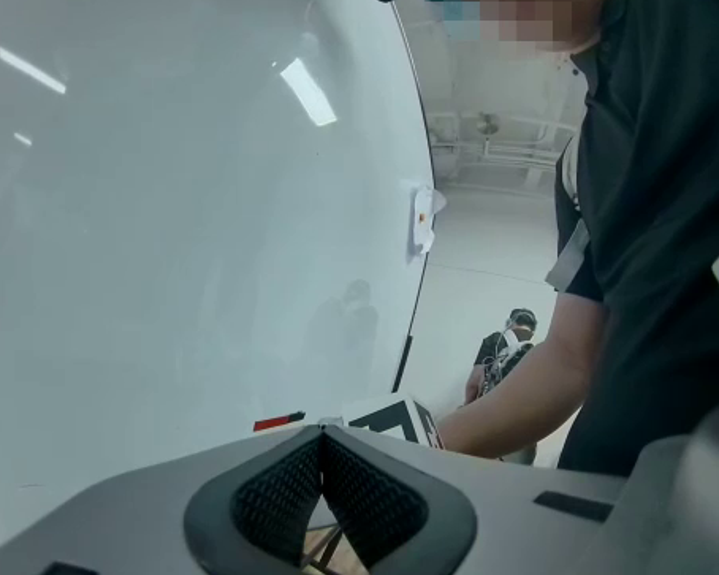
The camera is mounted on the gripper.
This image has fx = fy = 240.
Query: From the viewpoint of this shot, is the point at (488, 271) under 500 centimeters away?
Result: Yes
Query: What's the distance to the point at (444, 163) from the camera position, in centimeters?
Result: About 260.3 centimeters from the camera.
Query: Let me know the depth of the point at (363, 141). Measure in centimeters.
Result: Maybe 34.5 centimeters.
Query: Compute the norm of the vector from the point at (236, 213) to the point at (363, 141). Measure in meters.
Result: The distance is about 0.263 meters.
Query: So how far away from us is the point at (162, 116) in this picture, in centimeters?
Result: That's 10.1 centimeters.
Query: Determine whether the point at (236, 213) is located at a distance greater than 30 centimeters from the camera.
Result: No
